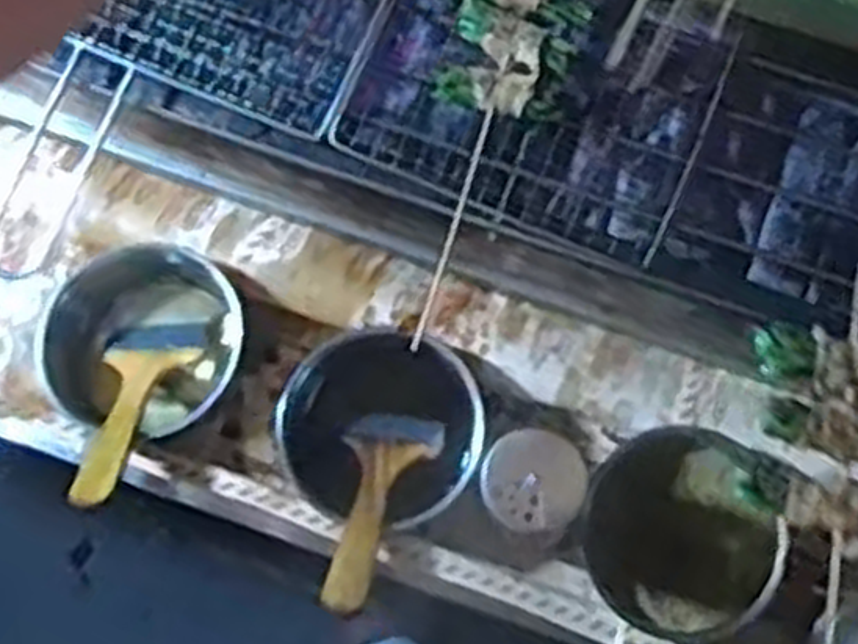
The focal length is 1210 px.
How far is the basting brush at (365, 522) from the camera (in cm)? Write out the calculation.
Opposite edges: (417, 417), (323, 606)
Physical span across the view ≈ 13.8 cm
Span in the image = √((417 − 323)² + (606 − 417)²) = 211 px
Distance = focal length × physical span / span in the image = 1210 × 13.8 / 211 = 79.1 cm
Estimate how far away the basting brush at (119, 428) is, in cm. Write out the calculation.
Opposite edges: (196, 321), (72, 506)
Physical span across the view ≈ 14.7 cm
Span in the image = √((196 − 72)² + (506 − 321)²) = 223 px
Distance = focal length × physical span / span in the image = 1210 × 14.7 / 223 = 79.8 cm
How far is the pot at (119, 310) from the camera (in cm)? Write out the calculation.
Opposite edges: (35, 341), (245, 341)
Physical span across the view ≈ 14.8 cm
Span in the image = 245 − 35 = 210 px
Distance = focal length × physical span / span in the image = 1210 × 14.8 / 210 = 85.3 cm
